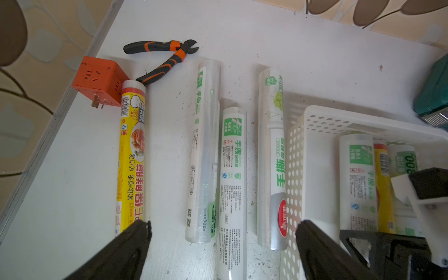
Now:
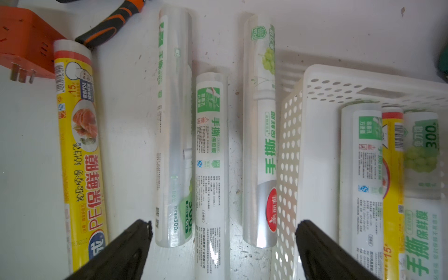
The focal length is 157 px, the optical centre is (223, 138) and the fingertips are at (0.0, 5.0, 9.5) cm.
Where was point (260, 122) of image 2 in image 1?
[273, 145]
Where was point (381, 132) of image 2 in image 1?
[371, 158]
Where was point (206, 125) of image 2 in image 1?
[231, 145]
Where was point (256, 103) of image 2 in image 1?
[269, 131]
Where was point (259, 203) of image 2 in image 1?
[271, 211]
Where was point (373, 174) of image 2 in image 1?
[363, 194]
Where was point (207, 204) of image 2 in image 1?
[230, 209]
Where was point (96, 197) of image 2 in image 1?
[140, 198]
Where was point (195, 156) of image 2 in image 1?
[221, 169]
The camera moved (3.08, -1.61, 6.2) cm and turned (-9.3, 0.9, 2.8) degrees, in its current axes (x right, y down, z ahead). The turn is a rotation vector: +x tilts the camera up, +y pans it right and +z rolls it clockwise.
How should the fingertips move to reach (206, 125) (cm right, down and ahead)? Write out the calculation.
Match in image 1: (231, 145)
Lens distortion: small
Corrected for the turn = (231, 145) rotated by (9.3, -0.9, -2.8) degrees = (228, 119)
Parallax in x = 228 - 206 = 22 px
Pixels from centre = 228 - 223 = 5 px
Depth = (focal length · move right - pixels from centre · move ahead) / parallax = (157 · 3.08 - 5 · 6.2) / 22 = (483.56 - 31) / 22 = 452.56 / 22 = 20.6 cm
Right of the camera = (x - centre x) · depth / focal length = (206 - 223) · 20.6 / 157 = -2.2 cm
Down from the camera = (y - centre y) · depth / focal length = (125 - 138) · 20.6 / 157 = -1.7 cm
From the fingertips = (right, down, depth) - fingertips = (-2.2, -1.7, 20.6) - (0.0, 5.0, 9.5) = (-2.2, -6.7, 11.1) cm
Would closing now pinch that exact spot? no
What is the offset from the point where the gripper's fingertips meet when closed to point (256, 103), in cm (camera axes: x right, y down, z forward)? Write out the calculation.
Match in image 1: (269, 131)
Lens distortion: small
Corrected for the turn = (269, 131) rotated by (9.3, -0.9, -2.8) degrees = (266, 103)
Parallax in x = 266 - 256 = 10 px
Pixels from centre = 266 - 223 = 43 px
Depth = (focal length · move right - pixels from centre · move ahead) / parallax = (157 · 3.08 - 43 · 6.2) / 10 = (483.56 - 266.6) / 10 = 216.96 / 10 = 21.7 cm
Right of the camera ≈ 4.6 cm
Down from the camera ≈ -4.6 cm
From the fingertips = (right, down, depth) - fingertips = (4.6, -4.6, 21.7) - (0.0, 5.0, 9.5) = (4.6, -9.6, 12.2) cm
Would closing now pinch that exact spot? no
